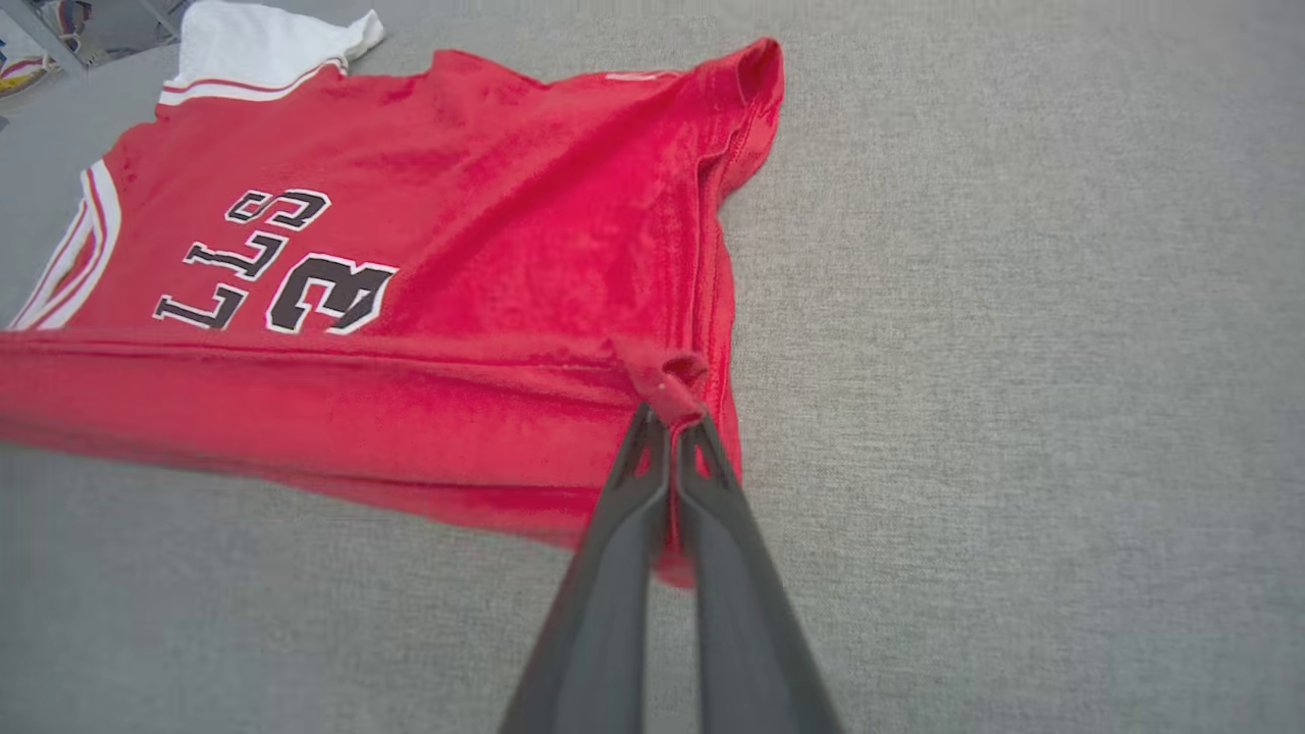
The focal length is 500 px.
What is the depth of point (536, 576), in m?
0.18
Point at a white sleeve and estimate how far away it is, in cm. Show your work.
Position in the image: (256, 47)
Edge pixels: (180, 52), (378, 41)
Apparent span = sqrt((378 - 180)^2 + (52 - 41)^2) = 198 px
Physical span ≈ 13.1 cm
Depth = focal length * physical span / apparent span = 500 * 13.1 / 198 = 33.1 cm
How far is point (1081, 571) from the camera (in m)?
0.15
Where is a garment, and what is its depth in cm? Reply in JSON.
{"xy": [382, 283], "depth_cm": 22.9}
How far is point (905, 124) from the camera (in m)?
0.22
